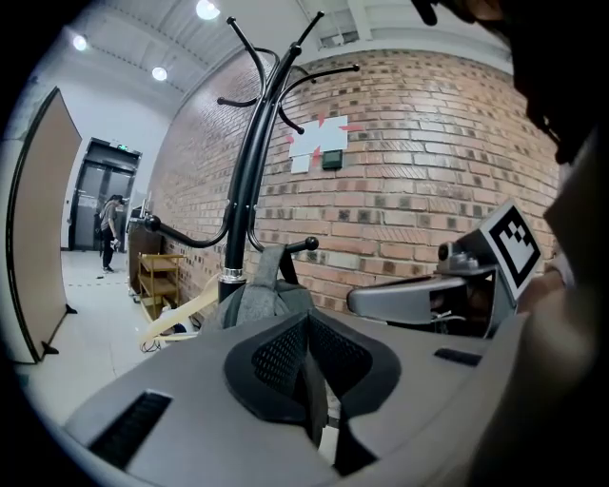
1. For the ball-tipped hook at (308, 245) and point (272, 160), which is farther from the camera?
Point (272, 160)
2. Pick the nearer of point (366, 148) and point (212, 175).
Point (366, 148)
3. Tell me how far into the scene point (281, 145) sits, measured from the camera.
68.2cm
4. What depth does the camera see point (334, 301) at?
53.3cm
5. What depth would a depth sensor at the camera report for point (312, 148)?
60.4cm
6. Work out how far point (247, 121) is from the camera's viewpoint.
82.3cm
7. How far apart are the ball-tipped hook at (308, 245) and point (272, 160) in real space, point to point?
69.2cm
